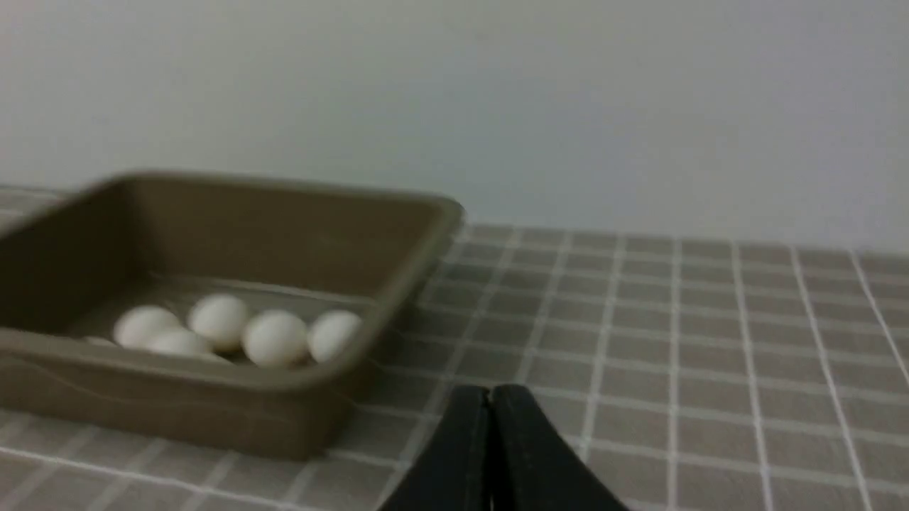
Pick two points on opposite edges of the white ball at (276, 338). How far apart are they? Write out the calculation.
True size ≈ 4.1 cm
Edges: (243, 338), (307, 338)
Apparent size = 307 - 243 = 64 px
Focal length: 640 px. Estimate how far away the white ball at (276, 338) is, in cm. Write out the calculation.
Depth = focal length × true size / apparent size = 640 × 4.1 / 64 = 41.0 cm
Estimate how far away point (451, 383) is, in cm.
42.0
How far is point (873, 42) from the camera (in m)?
0.46
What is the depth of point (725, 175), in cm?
53.7
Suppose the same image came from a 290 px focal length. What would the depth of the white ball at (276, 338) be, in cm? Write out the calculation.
Depth = focal length × true size / apparent size = 290 × 4.1 / 64 = 18.6 cm
